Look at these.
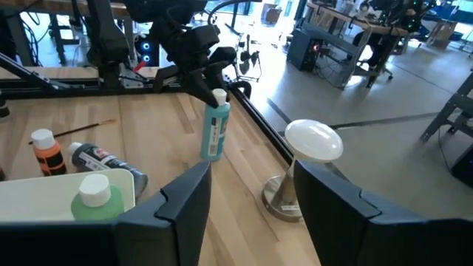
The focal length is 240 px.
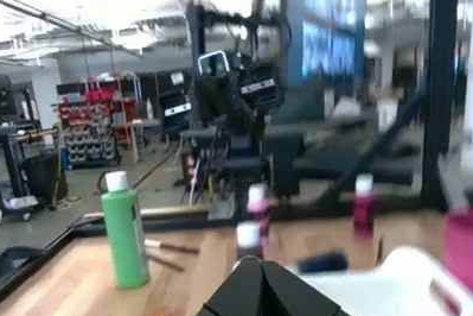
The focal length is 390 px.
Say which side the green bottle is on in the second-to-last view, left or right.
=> left
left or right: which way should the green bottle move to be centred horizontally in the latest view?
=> right
